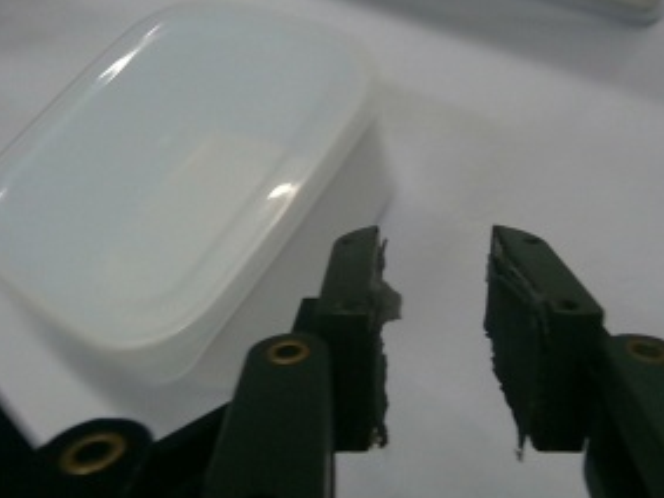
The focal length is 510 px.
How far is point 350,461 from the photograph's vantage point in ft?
0.567

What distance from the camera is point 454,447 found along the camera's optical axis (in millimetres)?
166

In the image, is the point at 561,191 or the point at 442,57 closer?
the point at 561,191

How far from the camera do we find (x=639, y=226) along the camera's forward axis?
7.10 inches

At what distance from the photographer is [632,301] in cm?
16.9

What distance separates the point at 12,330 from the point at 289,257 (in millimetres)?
127

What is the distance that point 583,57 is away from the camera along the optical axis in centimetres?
22.5

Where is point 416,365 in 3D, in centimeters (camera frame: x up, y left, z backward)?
(-4.2, -3.1, -18.1)

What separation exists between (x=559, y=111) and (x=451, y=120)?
4.8 cm

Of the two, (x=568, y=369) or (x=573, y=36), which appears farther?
(x=573, y=36)

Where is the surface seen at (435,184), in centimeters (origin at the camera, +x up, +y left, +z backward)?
(2.8, -4.4, -21.5)

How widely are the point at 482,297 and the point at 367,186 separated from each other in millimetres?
72

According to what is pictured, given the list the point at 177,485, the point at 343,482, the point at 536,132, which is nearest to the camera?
the point at 177,485

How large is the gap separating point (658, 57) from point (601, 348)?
207 millimetres

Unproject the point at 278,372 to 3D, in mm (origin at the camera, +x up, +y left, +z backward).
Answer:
(-16, 7, -69)

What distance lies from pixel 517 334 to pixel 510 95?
0.573 feet

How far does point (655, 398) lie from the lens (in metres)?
0.057

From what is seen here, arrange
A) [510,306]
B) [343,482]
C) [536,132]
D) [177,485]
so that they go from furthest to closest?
[536,132] → [343,482] → [510,306] → [177,485]

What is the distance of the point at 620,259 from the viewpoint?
0.177 meters

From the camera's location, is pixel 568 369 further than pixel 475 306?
No

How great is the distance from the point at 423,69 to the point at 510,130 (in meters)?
0.059

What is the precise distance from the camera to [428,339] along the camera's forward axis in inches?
7.27

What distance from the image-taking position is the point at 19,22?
0.363 m
